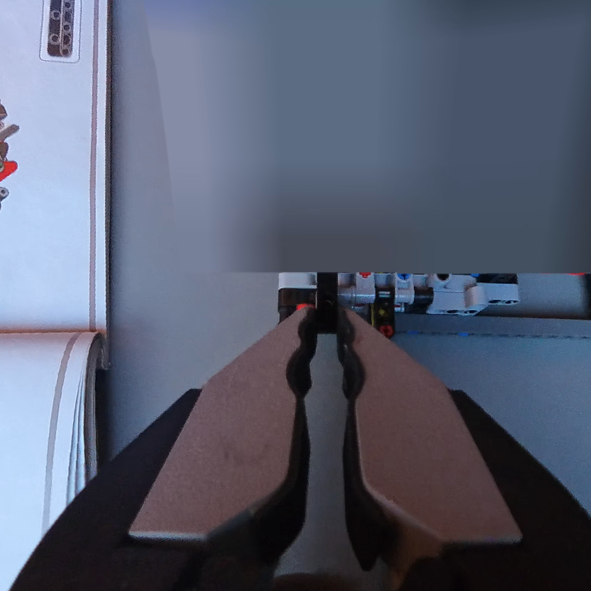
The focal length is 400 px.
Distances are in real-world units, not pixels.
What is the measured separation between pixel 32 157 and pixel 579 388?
272 millimetres

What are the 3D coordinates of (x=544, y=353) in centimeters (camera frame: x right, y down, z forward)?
(12.0, 2.9, 17.8)

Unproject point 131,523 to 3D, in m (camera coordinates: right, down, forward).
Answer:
(-0.027, 0.039, 0.064)

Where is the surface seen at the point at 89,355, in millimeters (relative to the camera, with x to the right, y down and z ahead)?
(-74, 24, 151)

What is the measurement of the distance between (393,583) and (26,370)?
0.155 metres

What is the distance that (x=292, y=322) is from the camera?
121 mm

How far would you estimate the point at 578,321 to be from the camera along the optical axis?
0.174m

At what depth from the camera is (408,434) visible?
0.078 meters

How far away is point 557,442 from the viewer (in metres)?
0.160

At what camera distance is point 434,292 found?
0.541 feet

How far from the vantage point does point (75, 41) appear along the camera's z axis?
0.231 m

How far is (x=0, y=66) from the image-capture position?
8.70 inches

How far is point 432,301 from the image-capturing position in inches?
6.40

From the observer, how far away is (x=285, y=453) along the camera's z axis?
0.247 ft
